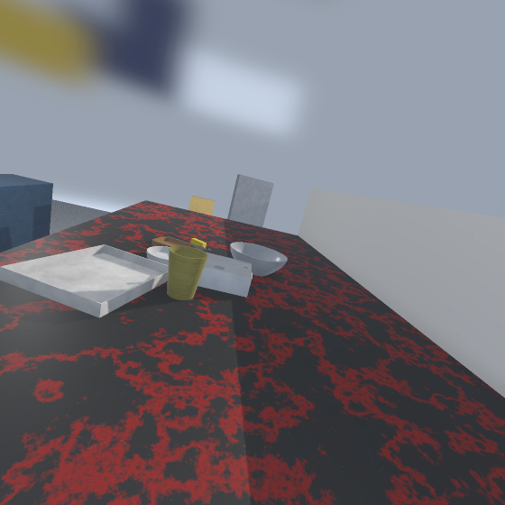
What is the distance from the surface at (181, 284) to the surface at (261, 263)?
11.8 inches.
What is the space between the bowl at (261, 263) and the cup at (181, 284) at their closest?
8.3 inches.
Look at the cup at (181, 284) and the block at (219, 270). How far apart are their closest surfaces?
1.2 inches.
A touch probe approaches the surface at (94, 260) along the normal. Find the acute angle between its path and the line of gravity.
2 deg.
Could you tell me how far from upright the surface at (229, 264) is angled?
90 deg.
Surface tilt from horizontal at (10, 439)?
0 deg.
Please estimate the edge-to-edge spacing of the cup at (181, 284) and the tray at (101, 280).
1.0 inches.
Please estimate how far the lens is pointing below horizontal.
14 deg.
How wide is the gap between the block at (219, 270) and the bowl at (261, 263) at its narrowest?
0.4 inches.
